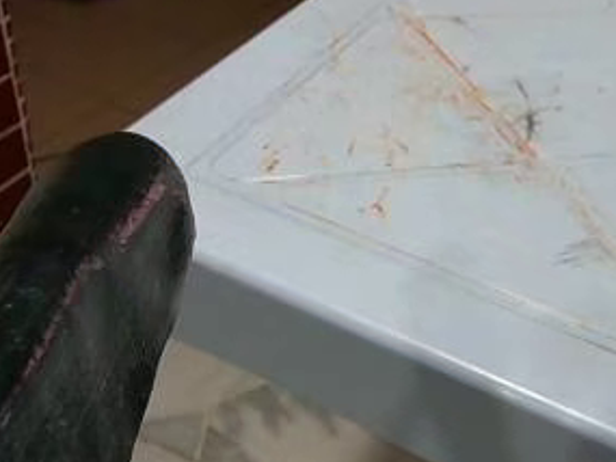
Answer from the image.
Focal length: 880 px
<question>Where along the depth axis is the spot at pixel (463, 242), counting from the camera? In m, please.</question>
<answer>0.277 m</answer>
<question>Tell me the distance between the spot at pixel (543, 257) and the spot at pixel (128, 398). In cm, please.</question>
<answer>20.8 cm</answer>
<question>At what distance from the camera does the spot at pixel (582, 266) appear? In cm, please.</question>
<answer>27.2 cm</answer>
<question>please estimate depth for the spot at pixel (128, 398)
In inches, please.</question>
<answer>3.4 in</answer>
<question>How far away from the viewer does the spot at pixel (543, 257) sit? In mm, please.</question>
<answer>273 mm</answer>
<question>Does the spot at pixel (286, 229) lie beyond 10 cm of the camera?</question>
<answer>Yes</answer>
